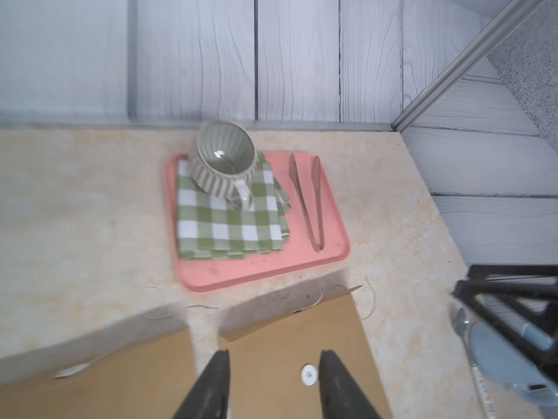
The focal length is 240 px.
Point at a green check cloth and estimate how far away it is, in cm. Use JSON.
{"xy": [221, 232], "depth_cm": 35.6}
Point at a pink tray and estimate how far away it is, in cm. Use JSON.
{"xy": [204, 275], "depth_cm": 33.8}
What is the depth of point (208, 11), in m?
0.34
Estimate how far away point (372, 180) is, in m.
0.55
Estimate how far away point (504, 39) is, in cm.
48.2
